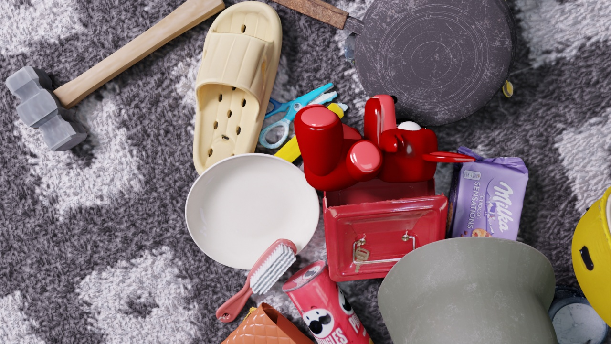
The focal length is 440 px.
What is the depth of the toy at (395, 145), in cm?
54.8
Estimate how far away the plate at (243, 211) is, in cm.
61.1
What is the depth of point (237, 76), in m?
0.555
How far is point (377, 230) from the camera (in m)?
0.543
